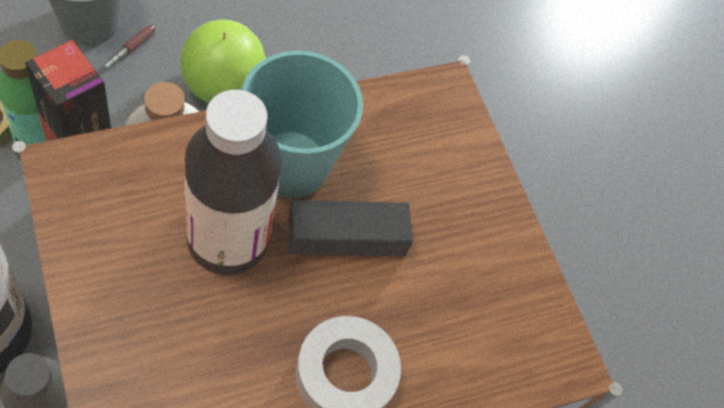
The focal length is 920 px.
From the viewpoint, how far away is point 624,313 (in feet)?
2.798

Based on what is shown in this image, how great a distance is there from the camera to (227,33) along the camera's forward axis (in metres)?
0.837

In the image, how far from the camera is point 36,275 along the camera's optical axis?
778mm

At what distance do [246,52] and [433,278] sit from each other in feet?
1.146

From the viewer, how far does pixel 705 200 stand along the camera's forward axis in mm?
926

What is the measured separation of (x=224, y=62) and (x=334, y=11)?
181 millimetres

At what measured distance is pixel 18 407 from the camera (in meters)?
0.637

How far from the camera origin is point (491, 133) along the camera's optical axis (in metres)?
0.642

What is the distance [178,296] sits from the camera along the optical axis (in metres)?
0.550

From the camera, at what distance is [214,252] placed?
1.752 ft

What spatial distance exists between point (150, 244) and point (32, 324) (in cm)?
25.6

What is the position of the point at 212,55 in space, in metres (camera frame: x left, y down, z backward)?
(0.136, -0.135, -0.828)

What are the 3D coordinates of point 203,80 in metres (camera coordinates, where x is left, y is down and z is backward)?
(0.146, -0.114, -0.835)

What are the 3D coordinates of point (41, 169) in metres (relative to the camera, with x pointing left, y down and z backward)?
(0.205, -0.022, -0.574)

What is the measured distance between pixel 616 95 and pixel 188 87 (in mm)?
442

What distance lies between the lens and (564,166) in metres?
0.918
